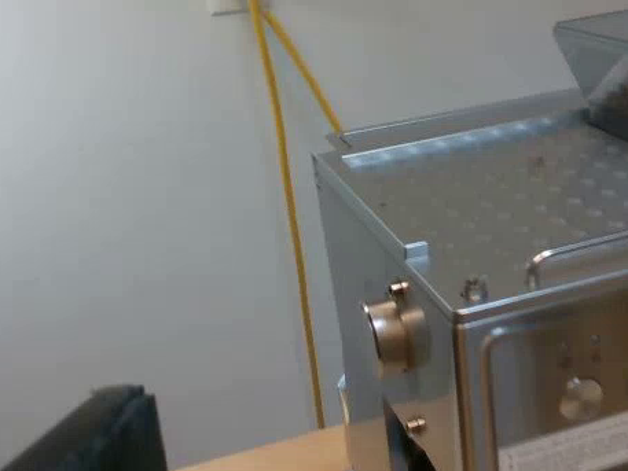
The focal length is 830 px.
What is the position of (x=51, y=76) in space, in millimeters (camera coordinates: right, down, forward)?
(-332, -203, 1101)

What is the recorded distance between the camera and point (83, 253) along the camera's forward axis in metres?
1.185

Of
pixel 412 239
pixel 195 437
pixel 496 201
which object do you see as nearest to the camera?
pixel 412 239

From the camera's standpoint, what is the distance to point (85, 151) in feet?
3.739

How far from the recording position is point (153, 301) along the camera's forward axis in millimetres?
1231

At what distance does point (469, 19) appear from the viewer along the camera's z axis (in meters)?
1.208

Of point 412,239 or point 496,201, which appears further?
point 496,201

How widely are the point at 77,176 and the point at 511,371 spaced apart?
936 millimetres

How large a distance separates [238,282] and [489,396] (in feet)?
3.141

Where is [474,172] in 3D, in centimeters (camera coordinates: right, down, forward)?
(8.6, -3.4, 44.4)

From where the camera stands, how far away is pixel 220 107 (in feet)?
3.795

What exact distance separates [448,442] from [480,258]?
77 mm

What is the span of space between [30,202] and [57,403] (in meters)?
0.305

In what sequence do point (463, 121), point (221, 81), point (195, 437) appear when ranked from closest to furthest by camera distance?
point (463, 121) → point (221, 81) → point (195, 437)

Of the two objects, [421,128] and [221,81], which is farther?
[221,81]

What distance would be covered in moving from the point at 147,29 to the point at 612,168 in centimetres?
81.4

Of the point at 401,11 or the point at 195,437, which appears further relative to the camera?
the point at 195,437

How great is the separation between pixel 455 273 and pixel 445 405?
53 mm

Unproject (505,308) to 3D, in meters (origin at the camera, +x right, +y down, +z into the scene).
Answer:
(0.070, 0.027, 0.300)

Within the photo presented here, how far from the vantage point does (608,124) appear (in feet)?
1.538

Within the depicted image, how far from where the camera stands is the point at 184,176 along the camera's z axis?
117.9 centimetres

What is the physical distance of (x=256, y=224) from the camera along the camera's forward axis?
4.015 feet

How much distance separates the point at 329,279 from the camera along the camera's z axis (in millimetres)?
1277
